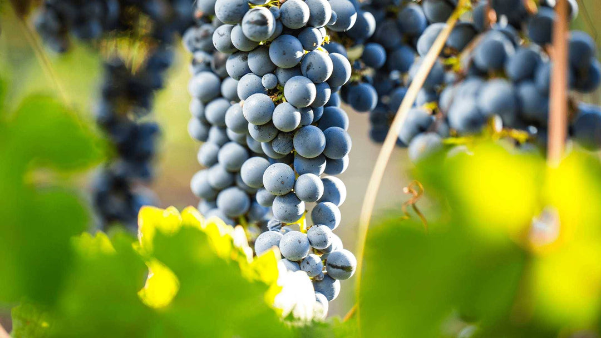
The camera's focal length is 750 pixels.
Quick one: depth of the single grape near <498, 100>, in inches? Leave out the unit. 9.8
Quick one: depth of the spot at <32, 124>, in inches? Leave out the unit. 6.5
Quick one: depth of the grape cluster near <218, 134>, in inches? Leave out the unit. 13.6
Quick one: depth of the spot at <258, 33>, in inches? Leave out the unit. 10.9
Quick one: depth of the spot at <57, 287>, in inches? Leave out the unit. 6.6
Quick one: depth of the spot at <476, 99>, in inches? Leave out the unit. 10.0
